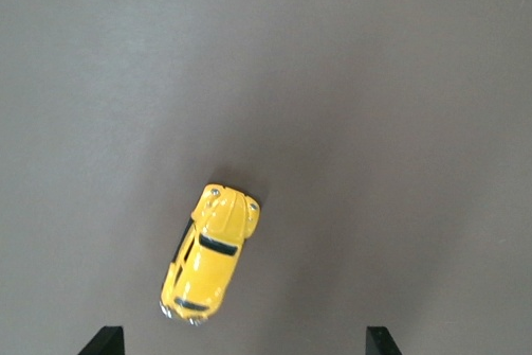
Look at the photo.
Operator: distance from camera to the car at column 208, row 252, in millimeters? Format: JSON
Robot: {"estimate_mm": 298}
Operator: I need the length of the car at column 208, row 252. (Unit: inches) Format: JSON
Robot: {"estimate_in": 4.3}
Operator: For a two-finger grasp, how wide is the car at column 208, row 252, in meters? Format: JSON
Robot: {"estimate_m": 0.047}
